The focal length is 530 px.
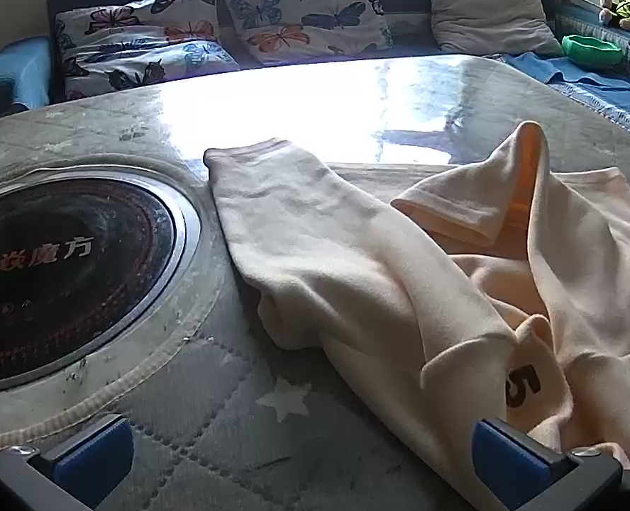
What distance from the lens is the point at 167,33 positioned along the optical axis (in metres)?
1.741

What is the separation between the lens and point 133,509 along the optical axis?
0.593 ft

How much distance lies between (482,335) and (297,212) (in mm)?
167

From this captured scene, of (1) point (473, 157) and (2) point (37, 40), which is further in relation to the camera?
(2) point (37, 40)

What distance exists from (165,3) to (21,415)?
6.103 ft

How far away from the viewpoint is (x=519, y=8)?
2079 millimetres

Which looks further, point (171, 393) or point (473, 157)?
point (473, 157)

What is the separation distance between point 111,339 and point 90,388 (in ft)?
0.118

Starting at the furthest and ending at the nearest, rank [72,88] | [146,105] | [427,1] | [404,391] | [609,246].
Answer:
[427,1]
[72,88]
[146,105]
[609,246]
[404,391]

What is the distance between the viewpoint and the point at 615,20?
6.357 feet

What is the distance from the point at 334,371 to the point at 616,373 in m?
0.127

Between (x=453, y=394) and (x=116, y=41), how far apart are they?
6.051ft

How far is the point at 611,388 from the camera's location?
0.588 feet

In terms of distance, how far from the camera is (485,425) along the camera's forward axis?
4.86 inches

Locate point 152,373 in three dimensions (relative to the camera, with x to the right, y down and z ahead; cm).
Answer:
(-7.8, 5.6, 24.1)

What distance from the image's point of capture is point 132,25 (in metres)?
1.699

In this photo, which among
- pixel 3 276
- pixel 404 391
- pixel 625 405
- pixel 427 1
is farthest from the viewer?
pixel 427 1

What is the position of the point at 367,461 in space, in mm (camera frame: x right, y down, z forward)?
(22, 83, 202)

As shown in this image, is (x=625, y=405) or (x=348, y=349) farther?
(x=348, y=349)

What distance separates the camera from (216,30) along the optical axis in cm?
183.5

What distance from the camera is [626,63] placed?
1853 mm

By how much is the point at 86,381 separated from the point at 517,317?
0.695 feet

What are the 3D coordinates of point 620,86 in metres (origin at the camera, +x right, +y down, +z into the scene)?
(1.180, -0.674, 1.728)
